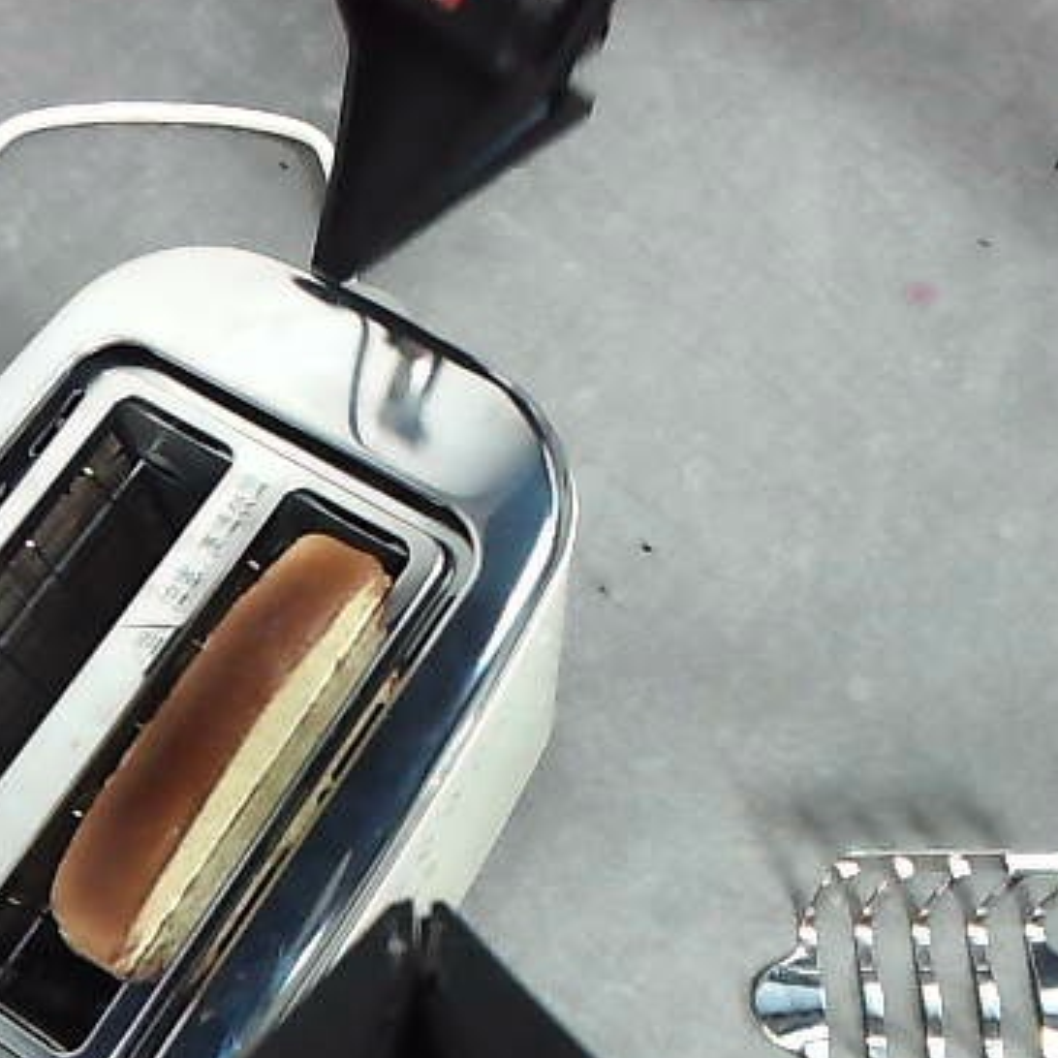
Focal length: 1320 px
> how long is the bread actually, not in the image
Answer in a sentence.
My estimate is 10.8 centimetres.
